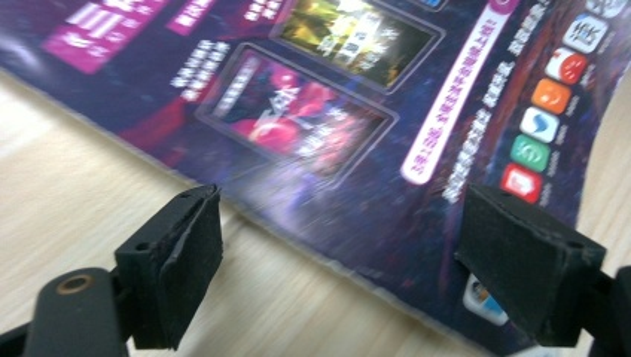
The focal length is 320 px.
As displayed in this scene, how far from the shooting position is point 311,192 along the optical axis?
0.330 ft

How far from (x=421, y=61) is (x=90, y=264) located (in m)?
0.137

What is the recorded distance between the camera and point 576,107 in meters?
0.120

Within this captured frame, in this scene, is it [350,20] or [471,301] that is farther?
[350,20]

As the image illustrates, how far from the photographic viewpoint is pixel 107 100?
0.117 meters

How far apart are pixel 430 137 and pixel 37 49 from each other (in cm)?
14.9

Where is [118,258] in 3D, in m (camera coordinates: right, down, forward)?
(-0.037, 0.015, 0.061)

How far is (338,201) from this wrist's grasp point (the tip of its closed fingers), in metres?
0.023

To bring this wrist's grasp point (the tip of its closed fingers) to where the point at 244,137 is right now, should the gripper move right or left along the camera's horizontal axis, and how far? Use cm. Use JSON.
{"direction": "left", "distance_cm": 3.4}

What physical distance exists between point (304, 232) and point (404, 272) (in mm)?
32

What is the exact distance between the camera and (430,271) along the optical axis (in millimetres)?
85

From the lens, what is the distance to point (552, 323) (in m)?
0.061

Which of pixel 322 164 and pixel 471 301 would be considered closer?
pixel 471 301

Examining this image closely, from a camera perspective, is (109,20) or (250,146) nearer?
(250,146)

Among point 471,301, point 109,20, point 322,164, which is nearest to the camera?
point 471,301

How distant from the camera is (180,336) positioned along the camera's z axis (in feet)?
0.226

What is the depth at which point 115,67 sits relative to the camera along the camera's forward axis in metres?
0.123

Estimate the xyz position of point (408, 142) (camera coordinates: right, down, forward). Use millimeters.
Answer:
(32, -13, 111)

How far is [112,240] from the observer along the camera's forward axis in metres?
0.102

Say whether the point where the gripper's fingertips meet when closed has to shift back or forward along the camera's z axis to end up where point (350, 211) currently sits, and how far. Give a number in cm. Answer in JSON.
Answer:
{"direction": "back", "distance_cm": 2.4}

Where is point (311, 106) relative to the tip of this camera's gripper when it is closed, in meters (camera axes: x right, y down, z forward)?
(-0.011, -0.034, 0.003)

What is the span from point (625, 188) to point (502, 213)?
0.093 metres

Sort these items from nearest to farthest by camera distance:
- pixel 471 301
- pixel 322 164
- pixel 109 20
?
pixel 471 301, pixel 322 164, pixel 109 20

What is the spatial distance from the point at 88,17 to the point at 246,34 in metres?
0.065

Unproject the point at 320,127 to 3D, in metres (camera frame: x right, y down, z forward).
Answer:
(0.002, -0.018, 0.115)

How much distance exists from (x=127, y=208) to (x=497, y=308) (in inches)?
4.56

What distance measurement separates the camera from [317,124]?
0.380 feet
